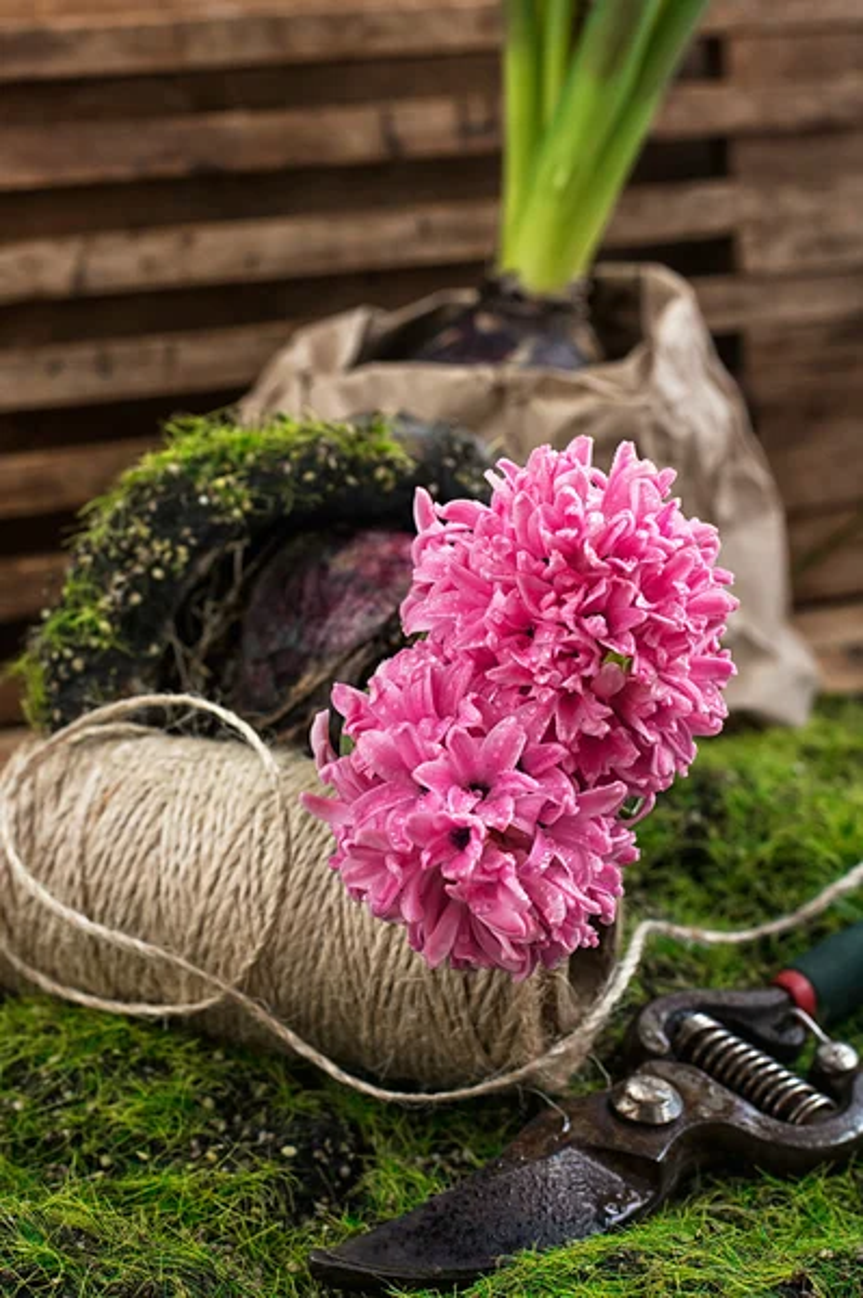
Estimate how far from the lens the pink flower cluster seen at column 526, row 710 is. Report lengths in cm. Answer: around 56.3 centimetres
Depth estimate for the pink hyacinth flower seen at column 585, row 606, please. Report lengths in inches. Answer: around 21.9 inches
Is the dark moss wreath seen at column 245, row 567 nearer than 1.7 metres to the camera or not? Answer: yes
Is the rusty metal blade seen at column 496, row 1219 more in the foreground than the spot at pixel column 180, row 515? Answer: yes
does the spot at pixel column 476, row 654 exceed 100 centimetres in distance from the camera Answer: no
